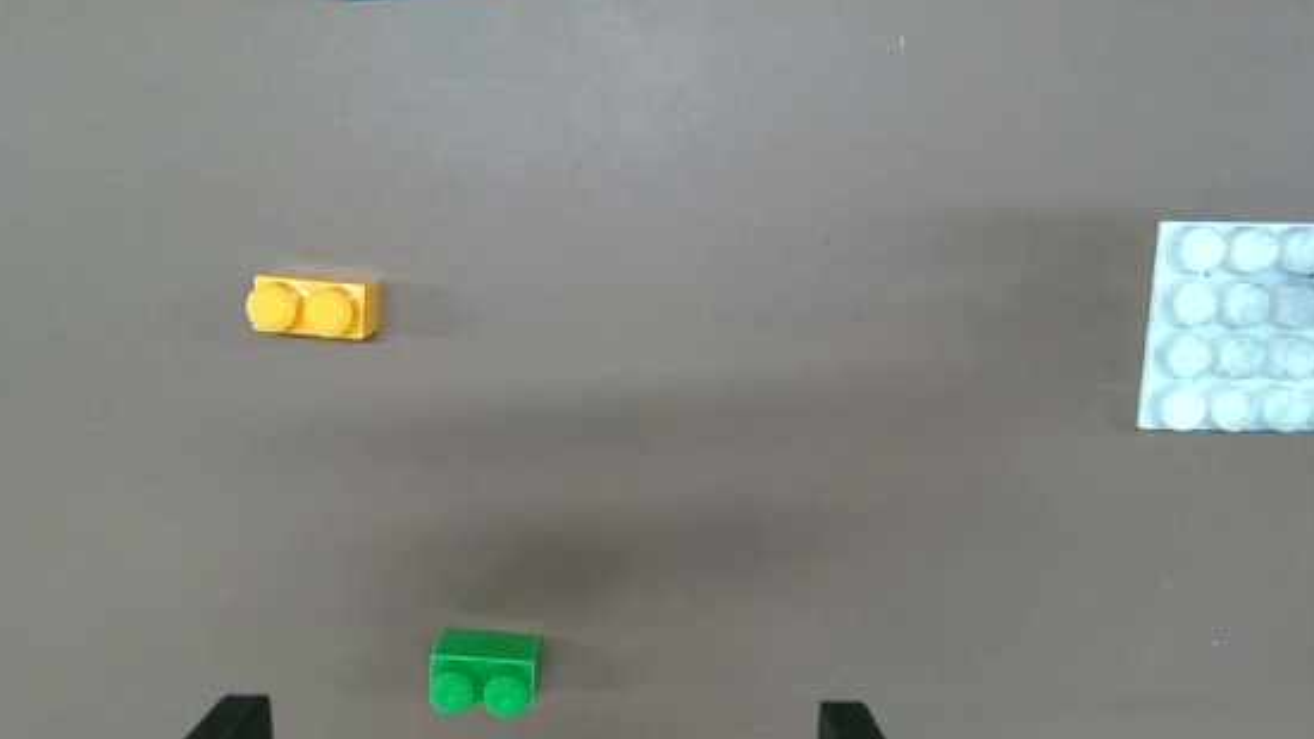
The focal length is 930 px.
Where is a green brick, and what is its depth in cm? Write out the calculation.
Location: (487, 668)
Edge pixels: (430, 667), (537, 677)
Apparent size = √((537 − 430)² + (677 − 667)²) = 107 px
True size ≈ 6.5 cm
Distance from the camera = focal length × true size / apparent size = 930 × 6.5 / 107 = 56.5 cm
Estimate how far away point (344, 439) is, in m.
0.56
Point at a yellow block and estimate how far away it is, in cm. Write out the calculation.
Location: (296, 306)
Edge pixels: (246, 304), (377, 310)
Apparent size = √((377 − 246)² + (310 − 304)²) = 131 px
True size ≈ 7.0 cm
Distance from the camera = focal length × true size / apparent size = 930 × 7.0 / 131 = 49.7 cm
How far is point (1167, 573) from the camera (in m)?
0.58
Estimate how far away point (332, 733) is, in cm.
59.7
